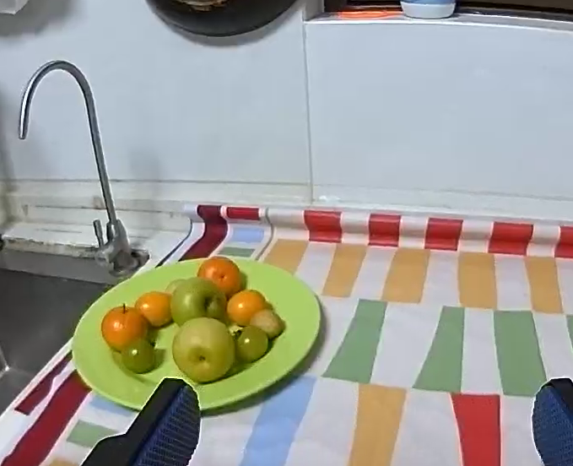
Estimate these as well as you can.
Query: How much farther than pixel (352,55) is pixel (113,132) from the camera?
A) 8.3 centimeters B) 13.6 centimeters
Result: B
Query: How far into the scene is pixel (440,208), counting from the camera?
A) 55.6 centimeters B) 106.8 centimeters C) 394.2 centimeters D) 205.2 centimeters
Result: A
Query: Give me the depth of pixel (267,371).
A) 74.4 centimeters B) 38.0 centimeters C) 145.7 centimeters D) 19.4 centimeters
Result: B
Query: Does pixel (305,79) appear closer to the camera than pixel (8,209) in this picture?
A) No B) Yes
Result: B
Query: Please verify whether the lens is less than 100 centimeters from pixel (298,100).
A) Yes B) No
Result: A
